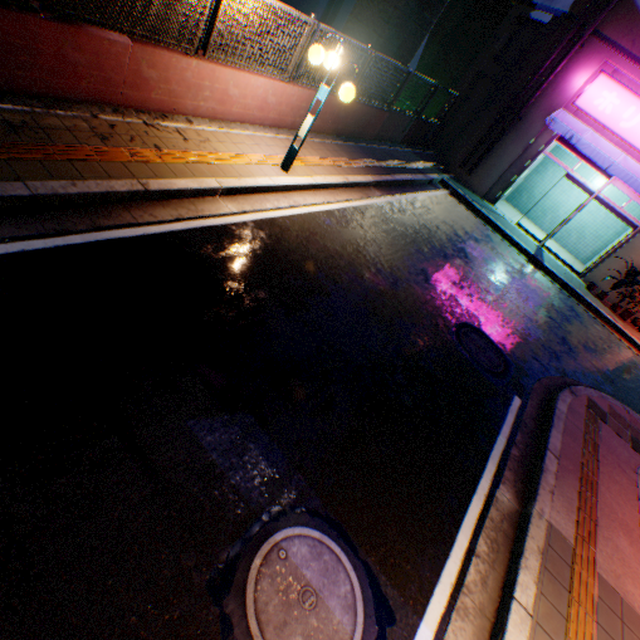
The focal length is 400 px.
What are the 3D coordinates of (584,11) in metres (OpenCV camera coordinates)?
(8.21, -9.62, 12.87)

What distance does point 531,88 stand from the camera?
47.3 feet

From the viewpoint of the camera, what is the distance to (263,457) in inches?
150

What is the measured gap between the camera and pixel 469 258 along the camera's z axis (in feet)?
36.5

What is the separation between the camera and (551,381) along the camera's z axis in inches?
330

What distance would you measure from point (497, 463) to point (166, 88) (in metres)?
7.74

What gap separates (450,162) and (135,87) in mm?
13476

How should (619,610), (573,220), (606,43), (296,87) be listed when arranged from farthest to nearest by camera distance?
(573,220) > (606,43) > (296,87) > (619,610)

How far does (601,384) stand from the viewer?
9.82 meters

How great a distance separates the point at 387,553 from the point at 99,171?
5489 mm

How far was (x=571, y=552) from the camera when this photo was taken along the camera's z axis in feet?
15.9

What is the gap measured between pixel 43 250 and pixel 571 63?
16.7 m

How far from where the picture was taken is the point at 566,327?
11404 millimetres

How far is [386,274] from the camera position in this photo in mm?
7808

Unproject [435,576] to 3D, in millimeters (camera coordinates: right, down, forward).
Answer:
(1108, 2469, 3922)

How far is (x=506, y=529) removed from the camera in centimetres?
482

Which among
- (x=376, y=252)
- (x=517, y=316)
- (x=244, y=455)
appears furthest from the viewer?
(x=517, y=316)

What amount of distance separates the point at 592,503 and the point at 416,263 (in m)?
5.26

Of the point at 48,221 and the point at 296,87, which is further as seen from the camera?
the point at 296,87

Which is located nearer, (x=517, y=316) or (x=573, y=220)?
(x=517, y=316)

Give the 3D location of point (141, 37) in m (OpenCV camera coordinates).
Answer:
(-2.58, -4.08, 5.70)

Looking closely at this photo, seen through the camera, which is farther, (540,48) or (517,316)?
(540,48)

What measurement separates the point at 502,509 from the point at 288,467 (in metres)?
2.93
